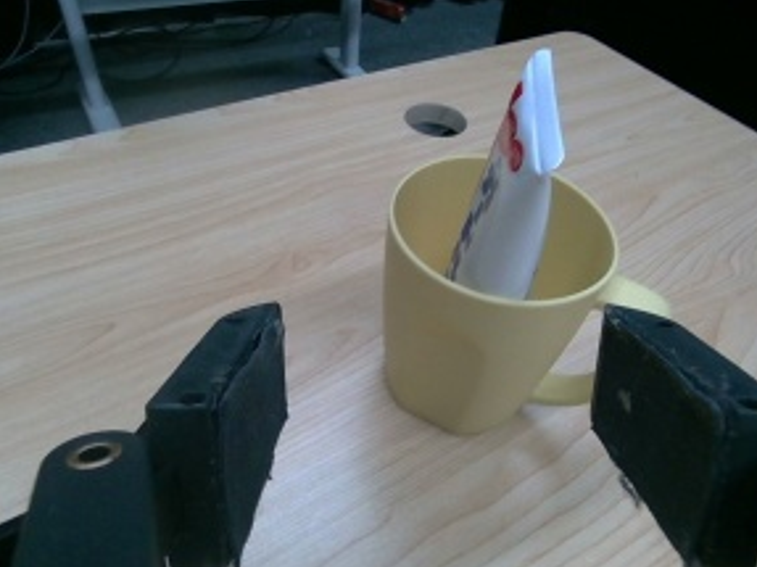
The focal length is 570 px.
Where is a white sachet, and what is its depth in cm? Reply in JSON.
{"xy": [499, 246], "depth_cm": 17.8}
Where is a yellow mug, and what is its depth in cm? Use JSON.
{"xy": [476, 344], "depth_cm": 20.7}
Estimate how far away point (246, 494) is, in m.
0.079
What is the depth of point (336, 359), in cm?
29.1
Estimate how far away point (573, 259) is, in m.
0.240
